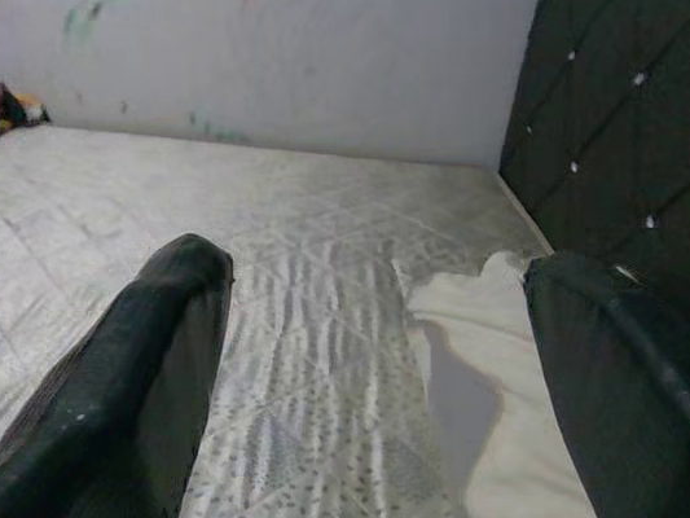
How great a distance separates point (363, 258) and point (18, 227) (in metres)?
0.63

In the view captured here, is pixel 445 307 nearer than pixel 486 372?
No

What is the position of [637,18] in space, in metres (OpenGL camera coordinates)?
(0.464, 0.381, -0.829)

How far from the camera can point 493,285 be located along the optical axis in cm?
66.7

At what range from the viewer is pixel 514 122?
52.56 inches

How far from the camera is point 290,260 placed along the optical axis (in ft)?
3.06

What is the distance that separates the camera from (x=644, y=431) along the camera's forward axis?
0.224 feet

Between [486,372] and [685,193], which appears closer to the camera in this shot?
[486,372]

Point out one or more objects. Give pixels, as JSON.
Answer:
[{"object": "pale wall", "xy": [247, 29]}]

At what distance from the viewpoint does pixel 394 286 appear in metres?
0.89

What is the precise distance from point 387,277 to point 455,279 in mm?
212

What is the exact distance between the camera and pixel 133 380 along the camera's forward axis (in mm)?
61

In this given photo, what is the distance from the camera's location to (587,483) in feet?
0.28

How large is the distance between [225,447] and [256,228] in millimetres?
520

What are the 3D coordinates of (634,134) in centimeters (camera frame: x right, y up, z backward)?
(45.0, 19.4, -81.7)

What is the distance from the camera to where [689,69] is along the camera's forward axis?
0.71 metres

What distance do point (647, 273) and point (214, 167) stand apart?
0.95 meters

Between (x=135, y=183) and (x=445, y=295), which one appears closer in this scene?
(x=445, y=295)
